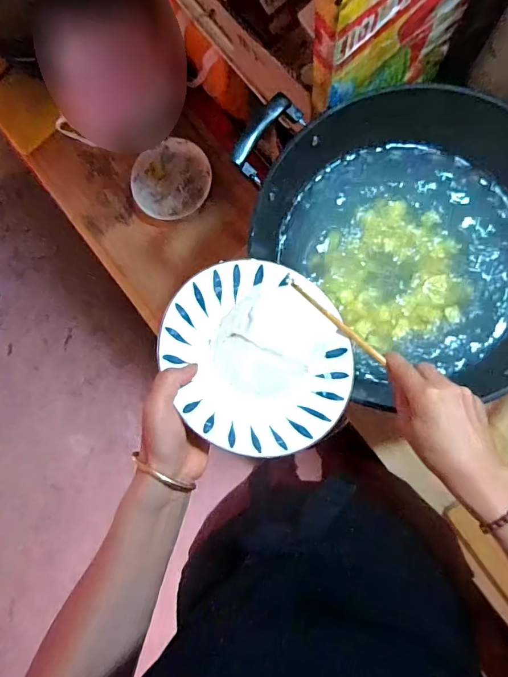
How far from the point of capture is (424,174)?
22.27 inches

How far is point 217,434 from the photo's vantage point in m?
0.381

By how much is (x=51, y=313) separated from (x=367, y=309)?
1.387 metres

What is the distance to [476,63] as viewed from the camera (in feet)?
1.976

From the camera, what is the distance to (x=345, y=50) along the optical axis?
16.39 inches

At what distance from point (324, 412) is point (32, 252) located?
1.554m

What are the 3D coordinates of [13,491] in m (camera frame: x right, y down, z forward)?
(-0.953, 0.608, 1.664)

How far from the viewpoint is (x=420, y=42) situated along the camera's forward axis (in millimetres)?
525

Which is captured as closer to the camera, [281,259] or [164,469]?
[164,469]

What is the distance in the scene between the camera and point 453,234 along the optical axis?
55.5 cm

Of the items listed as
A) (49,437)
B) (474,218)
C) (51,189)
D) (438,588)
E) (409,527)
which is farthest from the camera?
(49,437)

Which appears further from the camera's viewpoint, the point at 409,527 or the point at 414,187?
the point at 414,187

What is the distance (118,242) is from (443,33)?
680 mm

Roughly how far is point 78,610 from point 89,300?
137.3cm

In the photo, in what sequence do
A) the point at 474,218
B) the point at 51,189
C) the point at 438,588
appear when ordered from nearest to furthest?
the point at 438,588 < the point at 474,218 < the point at 51,189

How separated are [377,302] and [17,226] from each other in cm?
168.3

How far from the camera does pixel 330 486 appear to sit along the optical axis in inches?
16.71

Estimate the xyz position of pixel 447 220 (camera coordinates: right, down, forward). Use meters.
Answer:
(0.256, -0.157, 0.557)

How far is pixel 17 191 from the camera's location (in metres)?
1.705

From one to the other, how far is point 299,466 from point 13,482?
164.2cm

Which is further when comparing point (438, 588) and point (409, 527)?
point (409, 527)

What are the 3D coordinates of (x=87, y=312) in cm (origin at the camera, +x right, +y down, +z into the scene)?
(-62.9, -9.8, 159.2)

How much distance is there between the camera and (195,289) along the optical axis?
0.416 metres
